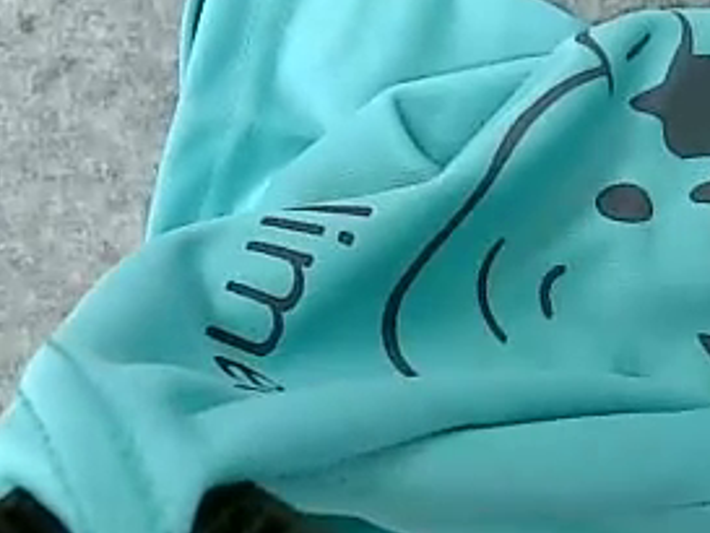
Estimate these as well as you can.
Question: I'd like the distance from the camera to the surface at [685, 162]. I need it in inches. No need to be exact. Leave out the unit.
Answer: 9

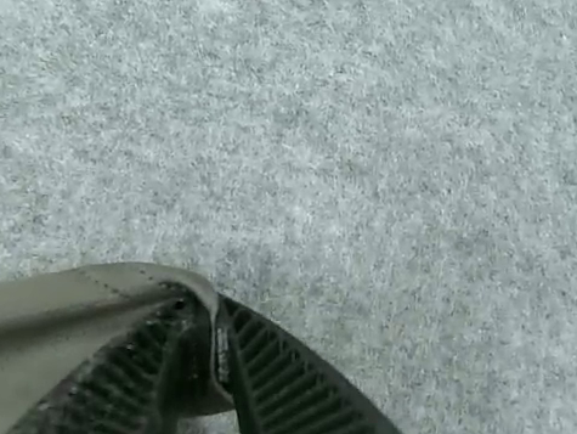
Question: I'd like the distance from the camera to the surface at [423, 5]. I need it in inches. No need to be exact. Leave out the unit.
Answer: 10

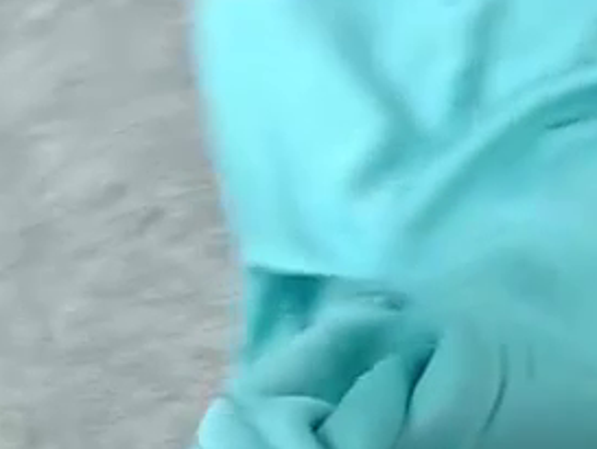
Question: I'd like the distance from the camera to the surface at [132, 95]. I need it in inches. No need to be exact. Leave out the unit.
Answer: 13

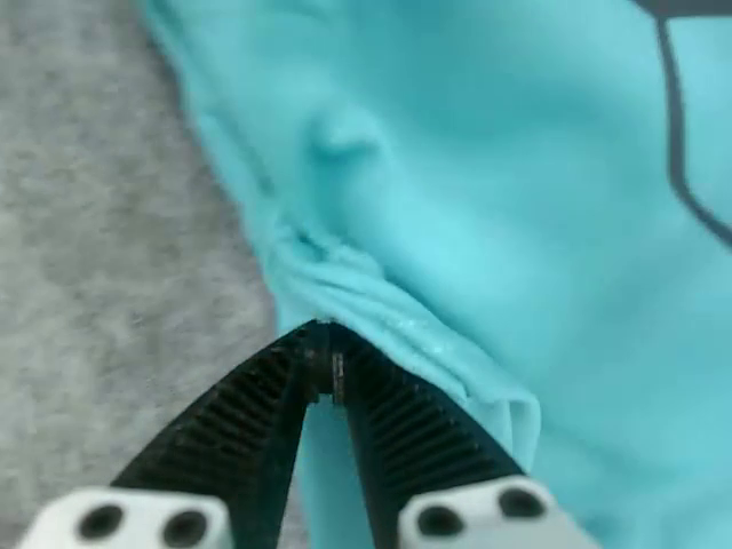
Question: I'd like the distance from the camera to the teal shirt at [480, 172]. I need it in inches. No need to be exact. Leave out the unit.
Answer: 4

